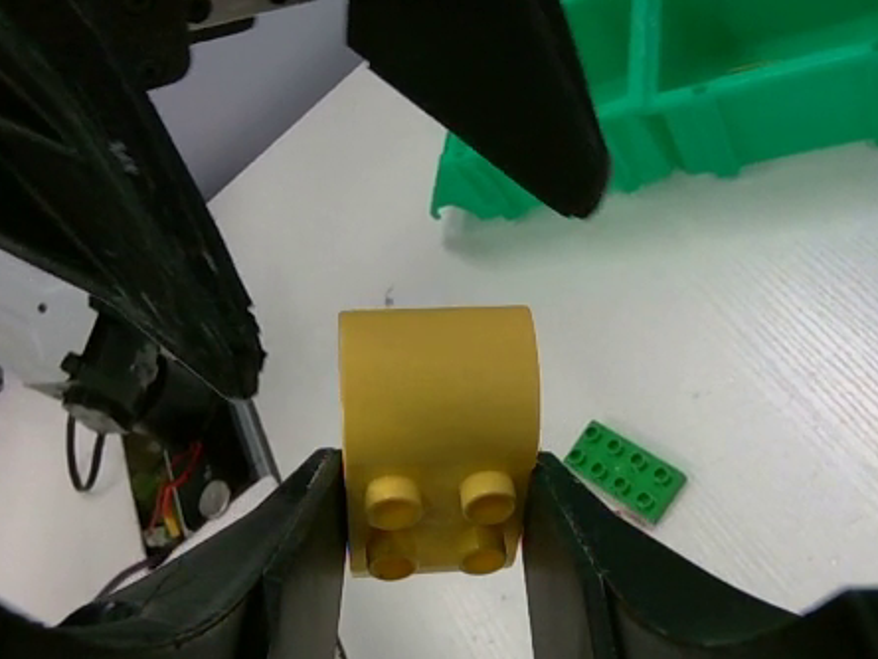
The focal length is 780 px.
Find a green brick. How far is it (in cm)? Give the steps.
Location: (641, 479)
Opposite edges: (580, 439), (672, 501)
Apparent span = sqrt((672 - 580)**2 + (501 - 439)**2) = 111 px
Actual span ~ 6.3 cm
Depth = focal length * actual span / apparent span = 780 * 6.3 / 111 = 44.3 cm
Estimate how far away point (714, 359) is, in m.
0.442
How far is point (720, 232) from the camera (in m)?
0.476
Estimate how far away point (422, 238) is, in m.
0.610
